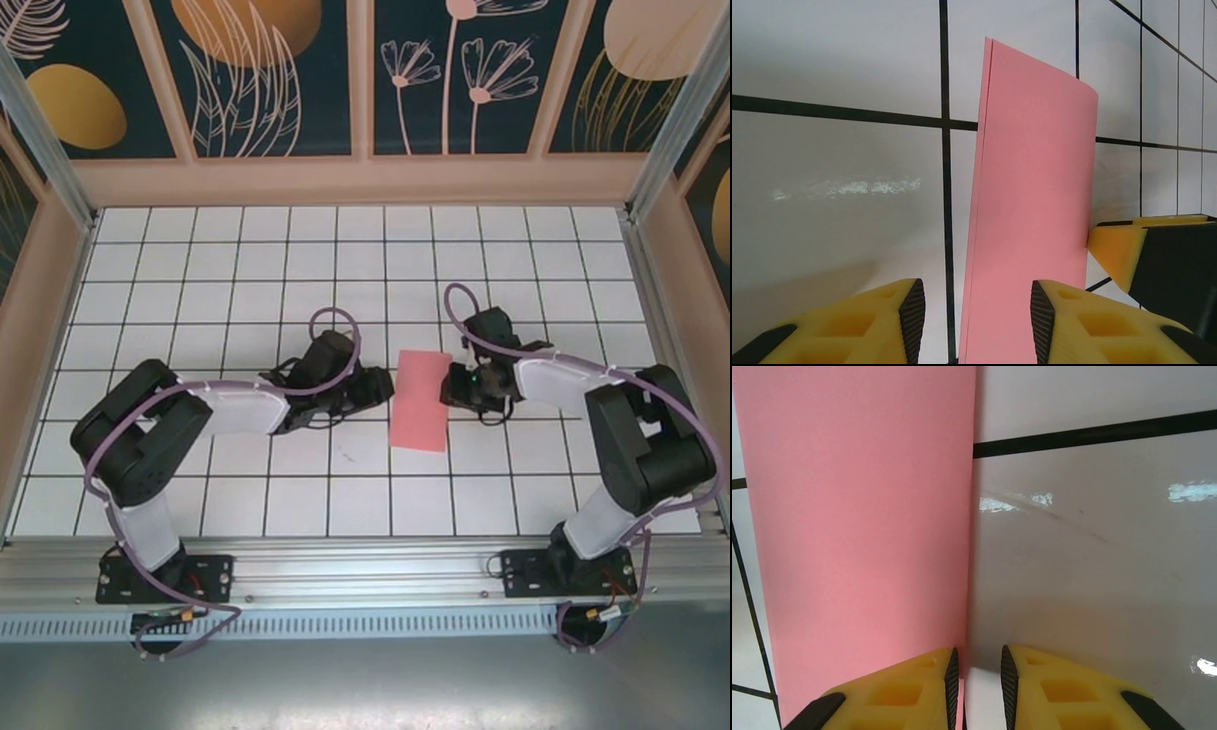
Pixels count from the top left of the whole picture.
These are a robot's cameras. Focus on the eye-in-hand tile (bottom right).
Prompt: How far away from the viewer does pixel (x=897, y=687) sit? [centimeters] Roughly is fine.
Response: 7 centimeters.

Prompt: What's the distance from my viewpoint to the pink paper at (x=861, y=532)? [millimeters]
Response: 102 millimeters.

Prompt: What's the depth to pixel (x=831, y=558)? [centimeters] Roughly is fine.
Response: 11 centimeters.

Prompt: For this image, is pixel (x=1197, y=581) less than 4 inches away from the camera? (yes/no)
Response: Yes.

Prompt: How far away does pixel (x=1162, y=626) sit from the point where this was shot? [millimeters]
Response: 75 millimeters.

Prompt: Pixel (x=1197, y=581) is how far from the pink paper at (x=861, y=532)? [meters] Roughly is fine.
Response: 0.10 meters.

